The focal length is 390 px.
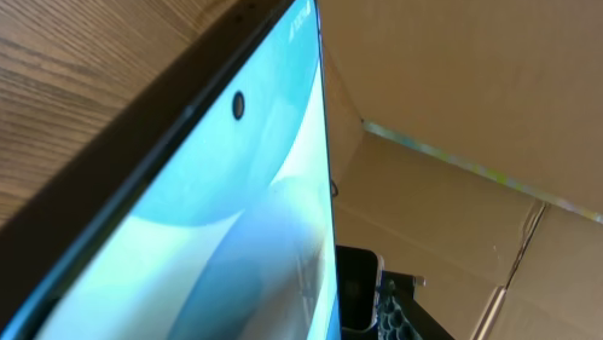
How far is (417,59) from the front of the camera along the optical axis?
0.596m

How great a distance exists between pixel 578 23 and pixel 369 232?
691 millimetres

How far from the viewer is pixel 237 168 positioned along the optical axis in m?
0.066

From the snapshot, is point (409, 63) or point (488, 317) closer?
point (409, 63)

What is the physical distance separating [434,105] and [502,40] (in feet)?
0.880

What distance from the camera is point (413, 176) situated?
1.012 meters

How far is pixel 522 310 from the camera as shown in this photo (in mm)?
865

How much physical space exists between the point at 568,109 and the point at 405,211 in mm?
508

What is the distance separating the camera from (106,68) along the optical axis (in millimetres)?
359

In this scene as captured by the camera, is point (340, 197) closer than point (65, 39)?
No

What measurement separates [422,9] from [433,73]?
15.4 cm

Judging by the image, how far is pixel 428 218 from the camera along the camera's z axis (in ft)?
3.186

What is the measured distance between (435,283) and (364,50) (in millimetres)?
577

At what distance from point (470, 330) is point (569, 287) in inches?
8.83

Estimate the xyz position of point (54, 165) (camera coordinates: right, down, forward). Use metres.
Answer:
(-0.227, -0.004, 0.350)

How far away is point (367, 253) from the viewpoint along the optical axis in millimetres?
212

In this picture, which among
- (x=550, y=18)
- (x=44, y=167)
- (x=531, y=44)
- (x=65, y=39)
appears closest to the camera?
(x=65, y=39)

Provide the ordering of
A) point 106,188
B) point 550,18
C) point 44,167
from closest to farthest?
point 106,188
point 44,167
point 550,18

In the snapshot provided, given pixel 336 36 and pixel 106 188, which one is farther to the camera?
pixel 336 36

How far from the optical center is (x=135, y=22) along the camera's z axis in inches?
14.38

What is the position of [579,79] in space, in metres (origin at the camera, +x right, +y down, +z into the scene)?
(0.316, -0.103, 0.456)

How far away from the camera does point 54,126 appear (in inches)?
13.25

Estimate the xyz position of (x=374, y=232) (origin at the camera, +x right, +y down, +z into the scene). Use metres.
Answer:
(0.180, 0.157, 0.994)
